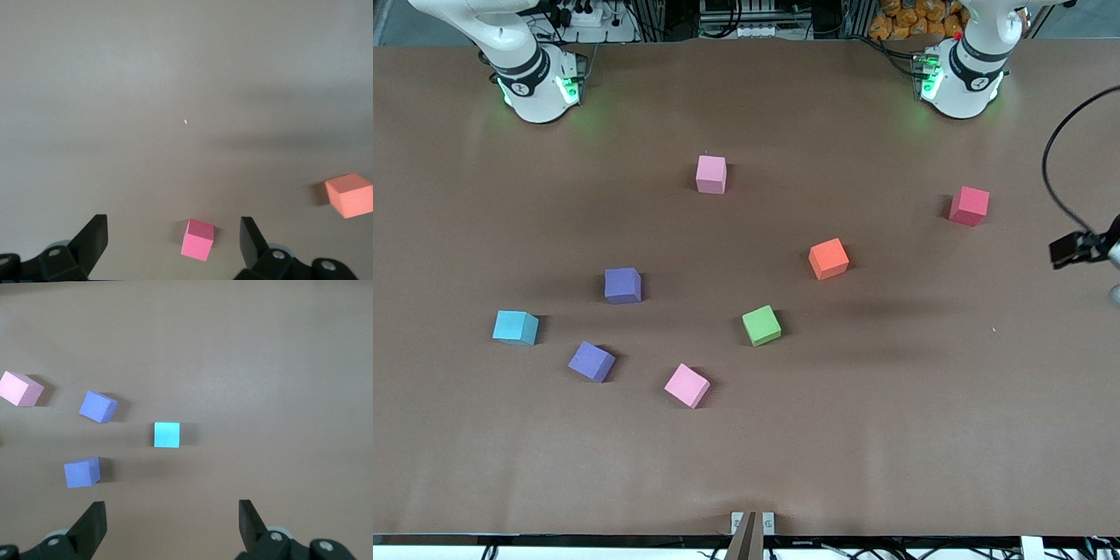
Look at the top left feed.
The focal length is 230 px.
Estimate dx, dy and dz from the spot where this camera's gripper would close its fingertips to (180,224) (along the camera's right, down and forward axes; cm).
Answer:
(-0.9, 13.8, 38.9)

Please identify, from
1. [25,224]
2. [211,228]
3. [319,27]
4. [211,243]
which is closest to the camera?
[319,27]

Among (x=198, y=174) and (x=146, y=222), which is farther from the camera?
(x=146, y=222)

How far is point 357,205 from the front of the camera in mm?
441

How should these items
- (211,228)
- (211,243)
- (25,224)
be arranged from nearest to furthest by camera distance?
(211,243)
(211,228)
(25,224)

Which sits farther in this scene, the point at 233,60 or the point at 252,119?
the point at 252,119

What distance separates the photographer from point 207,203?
533 millimetres

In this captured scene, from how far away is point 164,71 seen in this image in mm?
457

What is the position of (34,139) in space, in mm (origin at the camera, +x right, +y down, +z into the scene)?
(-359, -8, 522)

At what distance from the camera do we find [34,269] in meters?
0.10

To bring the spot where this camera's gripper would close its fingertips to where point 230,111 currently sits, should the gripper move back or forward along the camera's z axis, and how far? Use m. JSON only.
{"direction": "forward", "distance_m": 0.305}

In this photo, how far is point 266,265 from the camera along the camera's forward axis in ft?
0.32

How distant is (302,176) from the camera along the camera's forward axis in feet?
1.63

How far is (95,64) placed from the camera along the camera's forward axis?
46.5 centimetres

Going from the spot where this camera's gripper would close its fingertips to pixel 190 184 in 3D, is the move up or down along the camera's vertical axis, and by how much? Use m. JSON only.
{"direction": "down", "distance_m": 0.033}

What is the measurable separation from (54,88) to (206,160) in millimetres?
365

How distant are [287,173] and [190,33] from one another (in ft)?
1.17

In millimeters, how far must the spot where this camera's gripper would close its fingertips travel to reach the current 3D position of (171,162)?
348

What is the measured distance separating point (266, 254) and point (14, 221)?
0.71 m

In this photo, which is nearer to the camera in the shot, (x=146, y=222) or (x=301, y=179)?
(x=301, y=179)

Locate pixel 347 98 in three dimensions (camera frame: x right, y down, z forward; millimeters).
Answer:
(317, -87, 447)

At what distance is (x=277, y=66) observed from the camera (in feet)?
1.44

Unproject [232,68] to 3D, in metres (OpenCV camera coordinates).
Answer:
(0.087, -0.147, 0.446)

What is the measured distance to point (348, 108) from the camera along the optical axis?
1.481 ft

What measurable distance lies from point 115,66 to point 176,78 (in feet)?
0.42

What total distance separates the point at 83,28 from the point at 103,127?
20.3 cm

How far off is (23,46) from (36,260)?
1.709 feet
